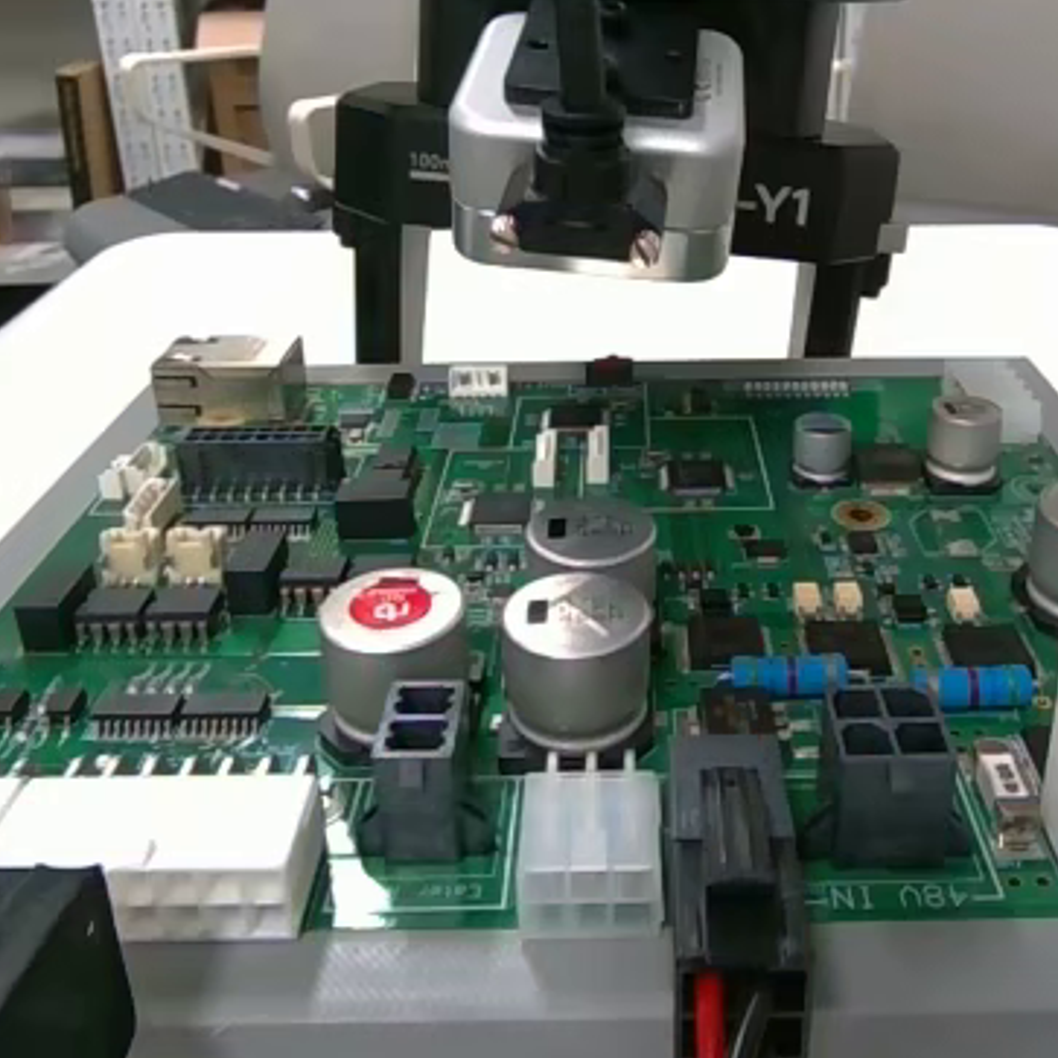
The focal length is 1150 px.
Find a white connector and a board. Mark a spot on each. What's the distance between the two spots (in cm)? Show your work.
White connector: pixel (593, 855), depth ≈ 10.9 cm
Board: pixel (913, 543), depth ≈ 17.7 cm
Gap across the image ≈ 5.0 cm
Depth gap = 17.7 - 10.9 = 6.8 cm
Distance = √(gap across the image² + depth gap²) = √(5.0² + 6.8²) = 8.4 cm
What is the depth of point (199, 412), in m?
0.225
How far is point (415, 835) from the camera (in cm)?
11.9
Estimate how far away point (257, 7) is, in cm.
233.3
